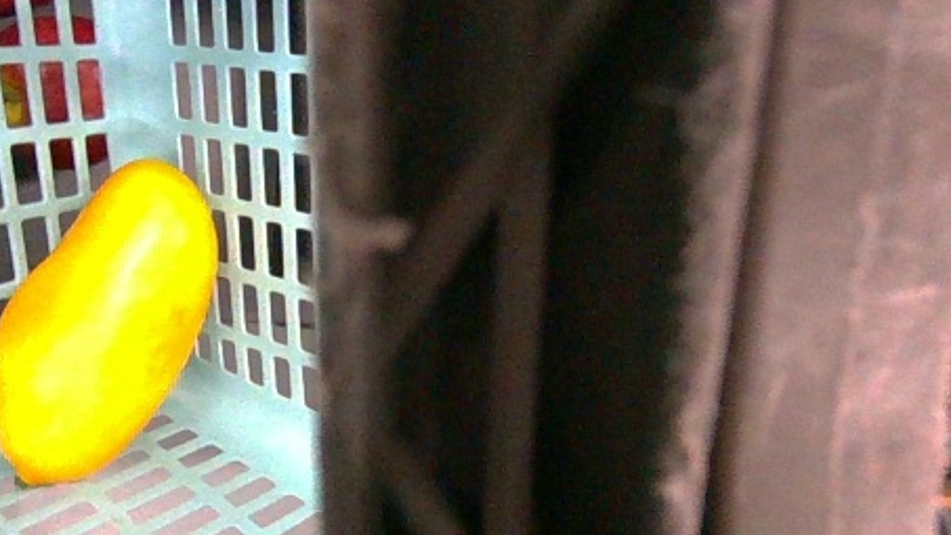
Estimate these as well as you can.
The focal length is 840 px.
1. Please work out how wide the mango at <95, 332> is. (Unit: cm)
6
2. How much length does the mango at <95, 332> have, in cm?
11
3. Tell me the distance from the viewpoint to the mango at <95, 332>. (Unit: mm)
277
